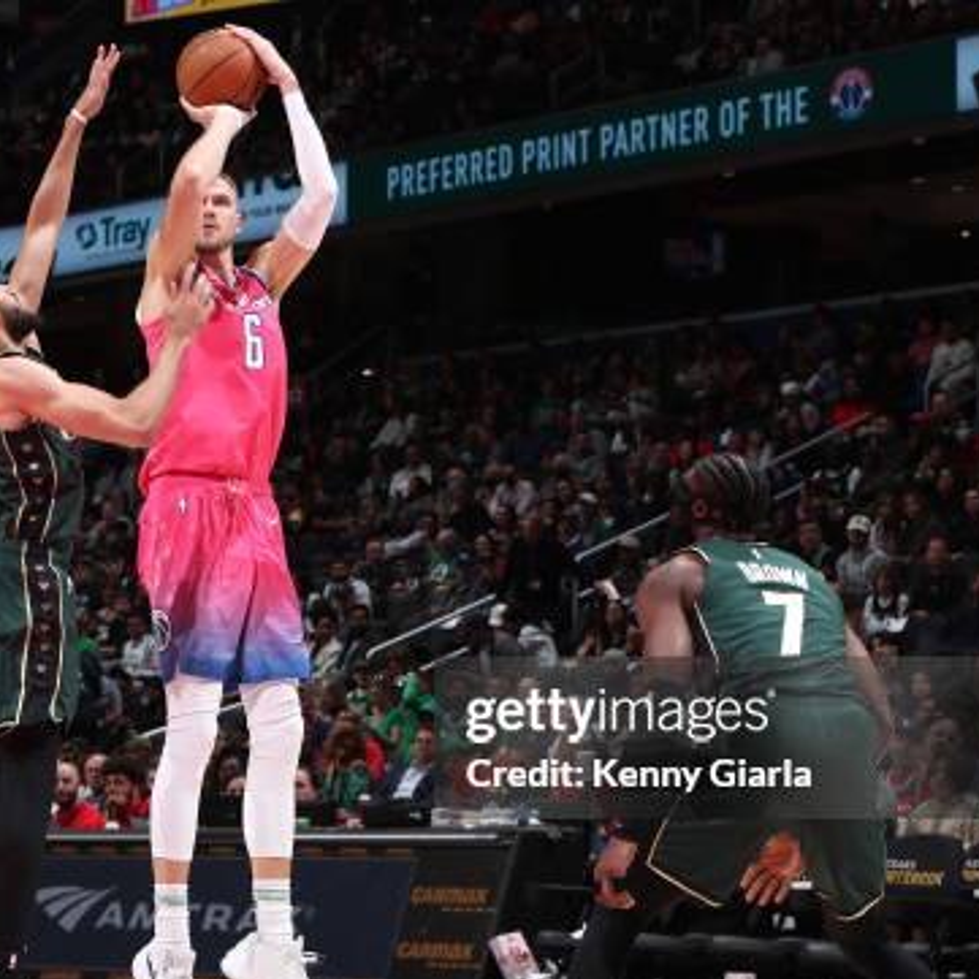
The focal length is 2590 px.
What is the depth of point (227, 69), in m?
7.23
